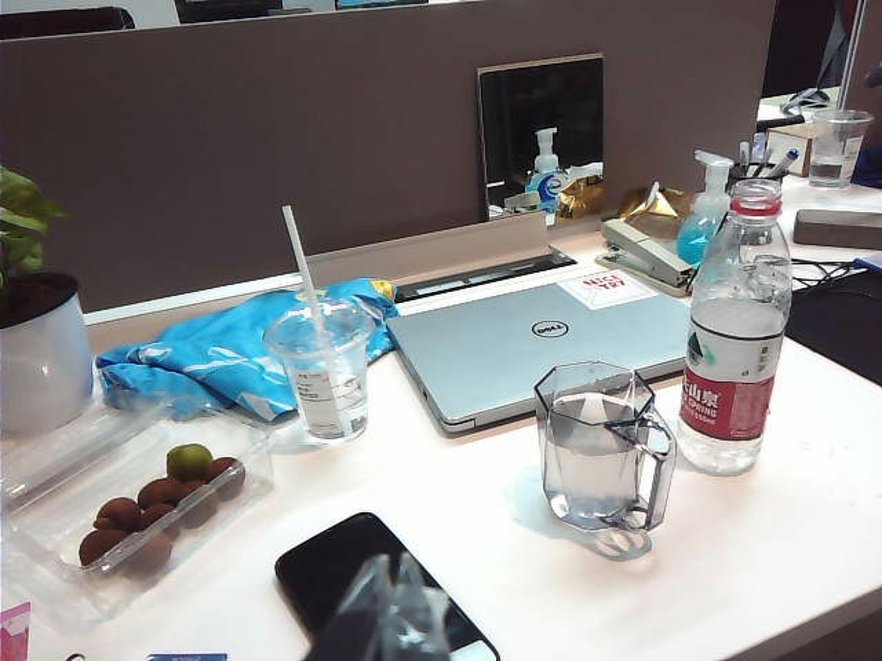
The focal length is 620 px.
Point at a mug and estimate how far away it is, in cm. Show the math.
Location: (601, 426)
Endpoints: (600, 362), (614, 526)
Span in pixels = sqrt((614 - 600)**2 + (526 - 362)**2) = 165 px
Real span ~ 11.8 cm
Depth = focal length * real span / span in pixels = 620 * 11.8 / 165 = 44.3 cm
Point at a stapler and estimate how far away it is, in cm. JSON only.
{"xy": [636, 254], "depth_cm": 83.9}
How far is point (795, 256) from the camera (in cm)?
86.9
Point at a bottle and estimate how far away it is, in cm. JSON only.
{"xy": [742, 281], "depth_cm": 42.9}
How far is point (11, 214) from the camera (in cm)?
54.8
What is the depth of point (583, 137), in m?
0.951
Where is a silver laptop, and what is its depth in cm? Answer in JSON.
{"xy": [476, 357], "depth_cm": 64.9}
